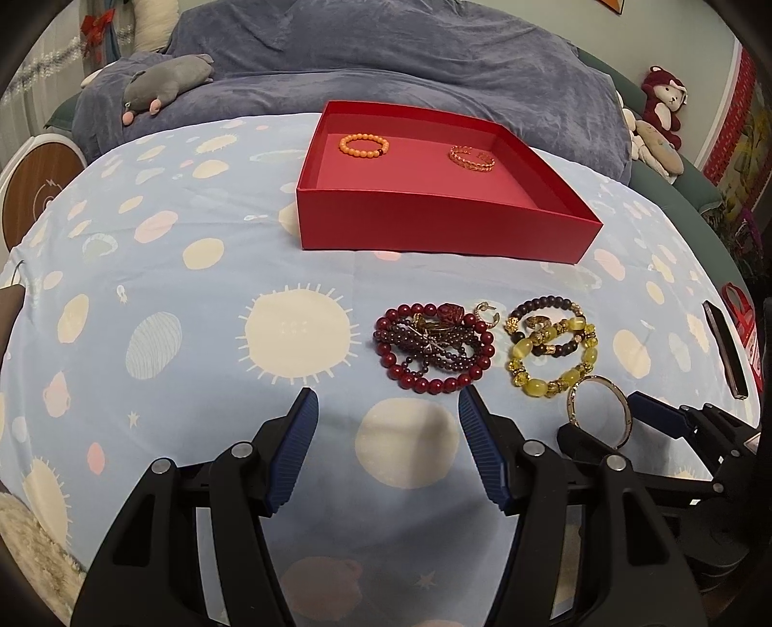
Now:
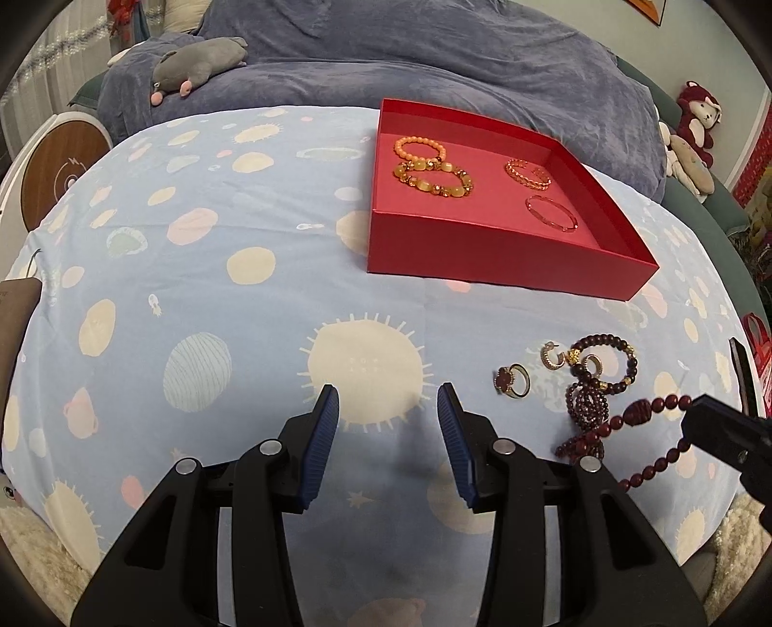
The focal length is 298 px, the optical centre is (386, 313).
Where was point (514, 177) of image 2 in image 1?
[457, 162]
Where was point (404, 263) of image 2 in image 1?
[334, 238]
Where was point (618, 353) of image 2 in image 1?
[565, 312]
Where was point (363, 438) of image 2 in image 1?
[288, 390]
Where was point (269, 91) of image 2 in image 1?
[234, 105]
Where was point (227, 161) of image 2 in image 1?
[189, 170]
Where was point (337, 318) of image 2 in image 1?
[273, 289]
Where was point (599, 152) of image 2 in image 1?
[560, 140]
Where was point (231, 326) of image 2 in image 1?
[183, 304]
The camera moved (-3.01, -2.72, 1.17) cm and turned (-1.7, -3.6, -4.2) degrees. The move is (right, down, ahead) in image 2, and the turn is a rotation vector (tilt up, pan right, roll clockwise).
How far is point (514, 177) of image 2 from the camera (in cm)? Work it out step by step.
Match in image 1: (457, 162)
Lens distortion: too large to triangulate
Estimated depth ~ 29.4 cm
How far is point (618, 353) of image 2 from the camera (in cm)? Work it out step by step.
Match in image 1: (565, 312)
Lens distortion: too large to triangulate
Estimated depth ~ 17.8 cm
